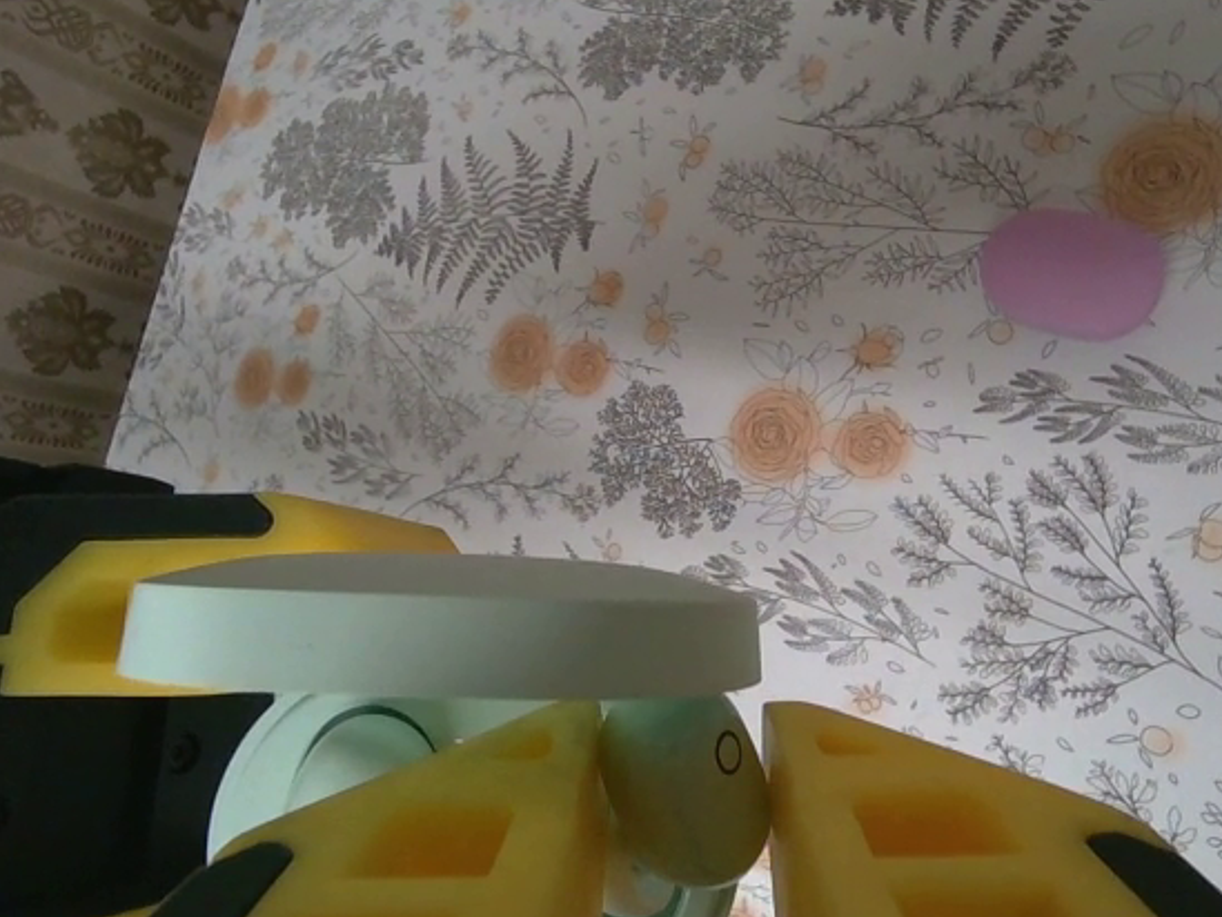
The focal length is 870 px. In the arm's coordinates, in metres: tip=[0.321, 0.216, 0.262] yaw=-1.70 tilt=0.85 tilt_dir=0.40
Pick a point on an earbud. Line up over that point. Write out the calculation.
Earbud: pixel (684, 777)
Spot straight below the gripper: (685, 742)
Offset right in the picture ≈ 0.004 m
Offset up in the picture ≈ -0.001 m
Picture right, in the arm's axes = (cos(yaw), sin(yaw)) = (cos(-1.70), sin(-1.70)) = (-0.129, -0.992)
Picture up, in the arm's axes = (-sin(yaw), cos(yaw)) = (0.992, -0.129)
Move = offset right × picture right + offset up × picture up = 0.004 × (-0.129, -0.992) + (-0.001) × (0.992, -0.129) = (-0.002, -0.004) m
Goal = tip + move = (0.321, 0.216) + (-0.002, -0.004) = (0.319, 0.212) m
Length of the move = √((-0.002)² + (-0.004)²) = 0.004 m
Lined up already (within 0.02 m)? 0.004 < 0.02, so yes
